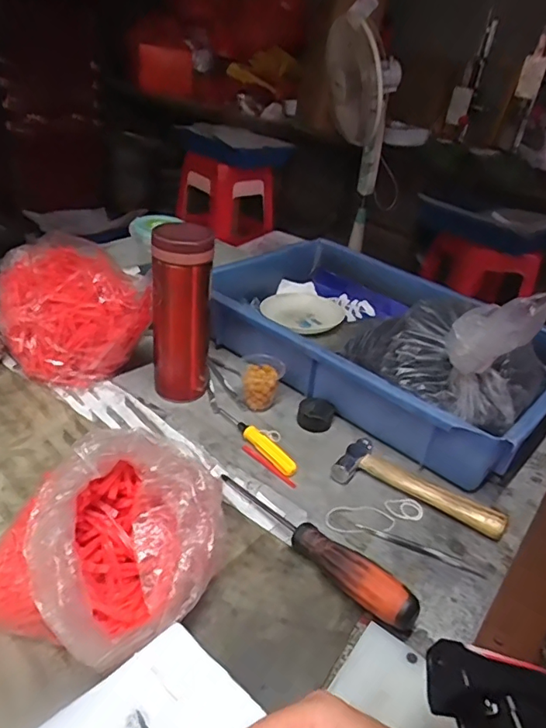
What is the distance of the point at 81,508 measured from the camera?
387mm

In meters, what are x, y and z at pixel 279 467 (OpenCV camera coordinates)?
(0.006, 0.101, 0.508)

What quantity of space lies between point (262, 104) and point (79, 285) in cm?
233.3

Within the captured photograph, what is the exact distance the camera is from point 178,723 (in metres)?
0.282

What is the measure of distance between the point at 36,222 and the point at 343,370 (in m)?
2.552

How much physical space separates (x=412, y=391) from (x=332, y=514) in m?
0.140

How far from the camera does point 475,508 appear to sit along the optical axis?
0.480 m

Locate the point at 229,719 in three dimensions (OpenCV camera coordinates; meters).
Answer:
(-0.024, 0.192, 0.283)

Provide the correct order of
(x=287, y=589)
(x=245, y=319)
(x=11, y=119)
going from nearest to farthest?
(x=287, y=589) → (x=245, y=319) → (x=11, y=119)

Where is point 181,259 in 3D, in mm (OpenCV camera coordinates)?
(-87, -100, 504)

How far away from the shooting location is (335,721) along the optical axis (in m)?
0.228

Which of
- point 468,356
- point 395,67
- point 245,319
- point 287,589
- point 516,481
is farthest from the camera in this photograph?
point 395,67

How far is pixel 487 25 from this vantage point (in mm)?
2342

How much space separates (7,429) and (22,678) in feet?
0.834

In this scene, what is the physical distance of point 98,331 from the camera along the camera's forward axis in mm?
551

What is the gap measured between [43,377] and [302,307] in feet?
1.246

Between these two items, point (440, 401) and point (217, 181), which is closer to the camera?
point (440, 401)

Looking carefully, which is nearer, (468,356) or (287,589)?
(287,589)

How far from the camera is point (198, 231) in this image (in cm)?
50.4

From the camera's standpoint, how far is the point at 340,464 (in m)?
0.520

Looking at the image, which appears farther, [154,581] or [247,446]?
[247,446]

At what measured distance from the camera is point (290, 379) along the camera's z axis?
0.627 meters

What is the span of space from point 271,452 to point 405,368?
0.155 metres
